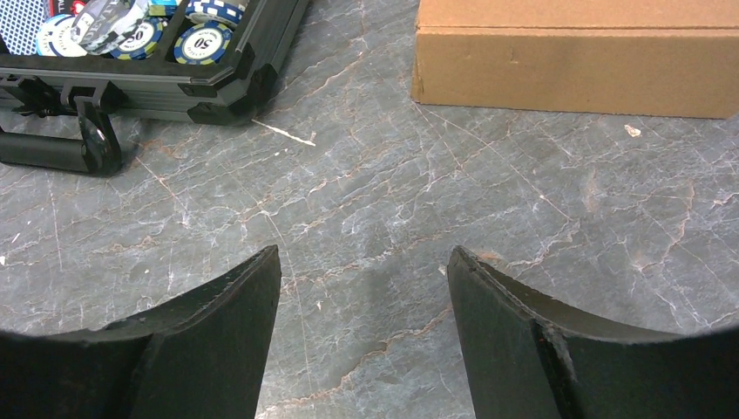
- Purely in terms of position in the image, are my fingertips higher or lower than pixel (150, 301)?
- In the image, the fingertips appear higher than pixel (150, 301).
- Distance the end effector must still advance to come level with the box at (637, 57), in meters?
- 0.102 m.
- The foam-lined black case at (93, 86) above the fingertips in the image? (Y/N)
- Y.
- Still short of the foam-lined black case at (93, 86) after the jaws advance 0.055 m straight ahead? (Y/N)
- Y
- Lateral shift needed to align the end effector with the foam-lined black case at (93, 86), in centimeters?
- Approximately 17.8 cm to the left.
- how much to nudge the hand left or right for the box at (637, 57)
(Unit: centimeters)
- Just about 14.1 cm to the right.
